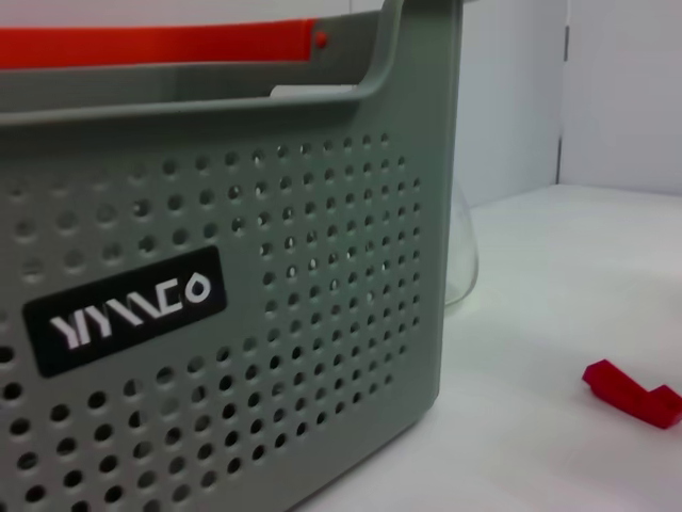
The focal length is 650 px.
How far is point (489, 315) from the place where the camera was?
45.5cm

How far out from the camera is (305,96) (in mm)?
208

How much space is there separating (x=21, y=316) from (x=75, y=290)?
0.046ft

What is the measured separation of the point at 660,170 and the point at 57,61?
28.28 inches

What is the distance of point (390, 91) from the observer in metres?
0.24

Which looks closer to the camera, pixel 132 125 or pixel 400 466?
pixel 132 125

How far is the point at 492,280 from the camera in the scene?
0.53 meters

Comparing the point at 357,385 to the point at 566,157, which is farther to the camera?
the point at 566,157

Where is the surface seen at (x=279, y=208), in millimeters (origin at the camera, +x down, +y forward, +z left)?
(-17, 215, 18)

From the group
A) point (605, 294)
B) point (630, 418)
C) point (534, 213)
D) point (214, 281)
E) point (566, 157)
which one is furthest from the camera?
point (566, 157)

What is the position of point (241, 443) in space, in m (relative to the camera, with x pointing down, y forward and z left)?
(0.063, 0.223, 0.032)

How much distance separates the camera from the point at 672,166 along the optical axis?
81.2cm

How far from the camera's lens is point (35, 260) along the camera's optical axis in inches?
6.46

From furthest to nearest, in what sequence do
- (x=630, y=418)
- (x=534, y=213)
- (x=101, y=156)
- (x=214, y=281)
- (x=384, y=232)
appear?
(x=534, y=213) → (x=630, y=418) → (x=384, y=232) → (x=214, y=281) → (x=101, y=156)

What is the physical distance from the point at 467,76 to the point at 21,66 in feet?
1.59

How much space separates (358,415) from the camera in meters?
0.27

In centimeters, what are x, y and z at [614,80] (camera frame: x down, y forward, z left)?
(-22.9, 83.5, -35.7)

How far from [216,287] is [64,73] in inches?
10.29

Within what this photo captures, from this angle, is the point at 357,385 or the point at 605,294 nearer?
the point at 357,385

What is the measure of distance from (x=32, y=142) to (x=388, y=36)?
0.13 metres

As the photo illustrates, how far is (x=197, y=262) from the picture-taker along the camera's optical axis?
196 millimetres

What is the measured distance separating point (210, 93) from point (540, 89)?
545mm

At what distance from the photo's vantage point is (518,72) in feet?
2.61
